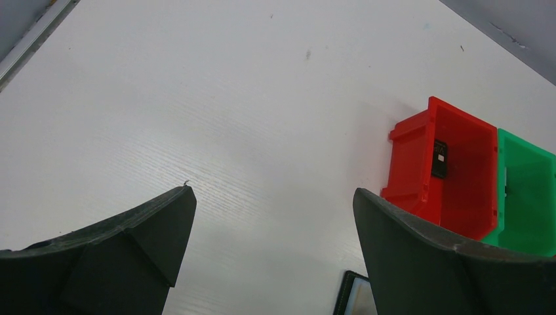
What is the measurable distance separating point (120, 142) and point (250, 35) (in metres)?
0.214

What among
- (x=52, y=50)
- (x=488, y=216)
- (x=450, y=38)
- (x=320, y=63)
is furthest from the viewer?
(x=450, y=38)

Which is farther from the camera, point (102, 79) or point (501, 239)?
point (501, 239)

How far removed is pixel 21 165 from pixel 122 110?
0.103 m

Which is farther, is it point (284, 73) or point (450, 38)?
point (450, 38)

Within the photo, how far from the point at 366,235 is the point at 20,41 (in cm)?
38.6

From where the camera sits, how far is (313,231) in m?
0.351

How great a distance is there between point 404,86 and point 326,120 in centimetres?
16.4

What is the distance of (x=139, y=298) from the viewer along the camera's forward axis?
3.69 inches

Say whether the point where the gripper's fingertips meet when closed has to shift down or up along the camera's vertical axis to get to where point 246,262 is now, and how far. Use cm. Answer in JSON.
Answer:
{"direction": "down", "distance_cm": 9.7}

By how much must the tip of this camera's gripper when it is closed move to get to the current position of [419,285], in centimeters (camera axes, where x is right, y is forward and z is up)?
(4.2, -7.4, -1.7)

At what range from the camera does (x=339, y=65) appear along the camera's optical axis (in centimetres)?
42.1

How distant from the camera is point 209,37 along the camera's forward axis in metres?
0.362

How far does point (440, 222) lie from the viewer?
1.350ft

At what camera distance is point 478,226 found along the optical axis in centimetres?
35.4

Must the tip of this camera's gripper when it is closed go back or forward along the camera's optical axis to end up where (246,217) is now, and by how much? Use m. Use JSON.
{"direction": "forward", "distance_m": 0.178}

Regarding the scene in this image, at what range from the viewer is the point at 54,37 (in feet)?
0.985

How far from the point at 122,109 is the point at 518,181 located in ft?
1.864

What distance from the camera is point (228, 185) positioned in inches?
12.93

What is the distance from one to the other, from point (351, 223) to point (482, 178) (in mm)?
184

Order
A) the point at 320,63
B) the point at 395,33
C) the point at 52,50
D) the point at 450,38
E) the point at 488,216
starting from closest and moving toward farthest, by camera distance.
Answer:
the point at 52,50 → the point at 488,216 → the point at 320,63 → the point at 395,33 → the point at 450,38

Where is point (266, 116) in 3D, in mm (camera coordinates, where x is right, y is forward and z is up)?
(-20, 364, 57)

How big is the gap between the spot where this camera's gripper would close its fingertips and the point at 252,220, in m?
0.189

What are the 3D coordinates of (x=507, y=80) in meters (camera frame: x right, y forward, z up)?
(0.440, 0.550, 0.157)

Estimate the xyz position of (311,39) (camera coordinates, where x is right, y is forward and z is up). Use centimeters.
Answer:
(4.4, 41.5, 17.7)

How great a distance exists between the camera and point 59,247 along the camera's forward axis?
2.76 inches

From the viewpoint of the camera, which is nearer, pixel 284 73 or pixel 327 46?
pixel 284 73
